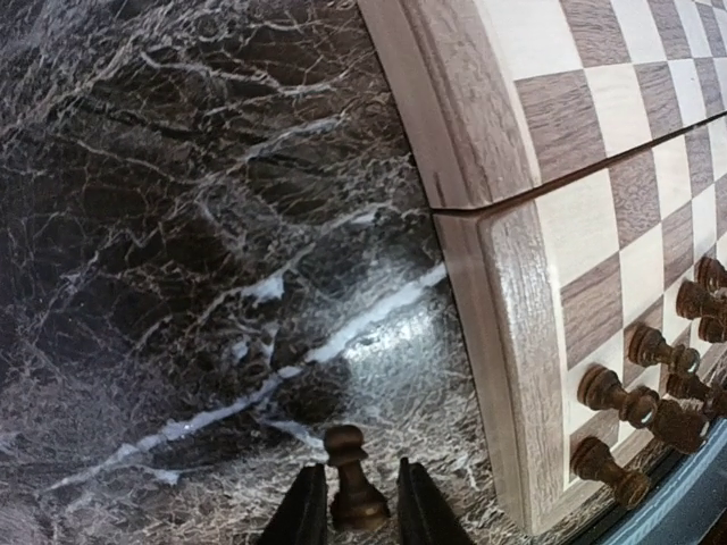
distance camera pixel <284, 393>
11.0 centimeters.
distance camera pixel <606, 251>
10.4 centimeters.
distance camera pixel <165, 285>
9.5 centimeters.
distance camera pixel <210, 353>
10.1 centimeters.
